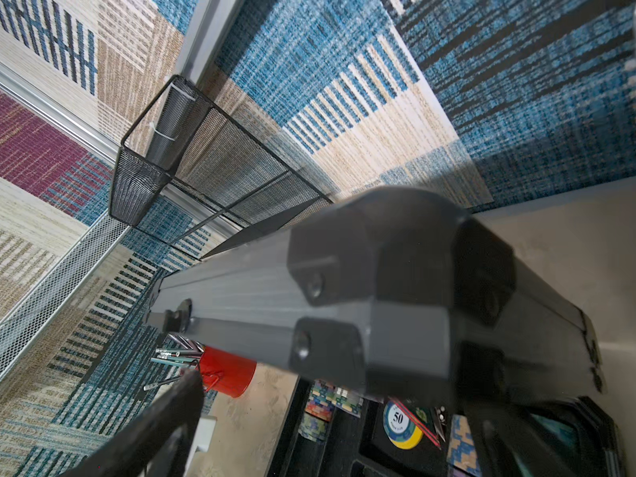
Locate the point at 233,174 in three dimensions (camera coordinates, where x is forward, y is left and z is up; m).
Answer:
(0.568, 0.172, 0.124)

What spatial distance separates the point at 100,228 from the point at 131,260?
9.0cm

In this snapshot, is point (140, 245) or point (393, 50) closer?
point (393, 50)

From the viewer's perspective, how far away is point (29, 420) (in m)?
0.53

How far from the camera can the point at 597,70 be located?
0.22 meters

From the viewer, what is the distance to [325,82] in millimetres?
336

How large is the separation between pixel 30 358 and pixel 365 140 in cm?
71.5

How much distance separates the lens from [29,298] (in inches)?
20.95

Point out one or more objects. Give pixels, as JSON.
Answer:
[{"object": "black corner cap", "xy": [391, 264]}]

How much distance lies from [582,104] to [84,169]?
870 millimetres

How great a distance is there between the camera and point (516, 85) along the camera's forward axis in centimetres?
25.3

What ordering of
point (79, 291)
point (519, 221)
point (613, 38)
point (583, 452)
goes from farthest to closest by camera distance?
point (79, 291)
point (519, 221)
point (613, 38)
point (583, 452)

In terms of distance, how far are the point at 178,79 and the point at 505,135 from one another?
40.7 centimetres

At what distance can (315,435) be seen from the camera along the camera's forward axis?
0.33 m

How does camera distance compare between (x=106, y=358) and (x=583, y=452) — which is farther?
(x=106, y=358)

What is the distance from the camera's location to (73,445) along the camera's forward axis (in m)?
0.56

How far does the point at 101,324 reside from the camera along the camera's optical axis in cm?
61.0

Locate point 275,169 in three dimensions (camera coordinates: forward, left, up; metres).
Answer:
(0.498, 0.076, 0.117)
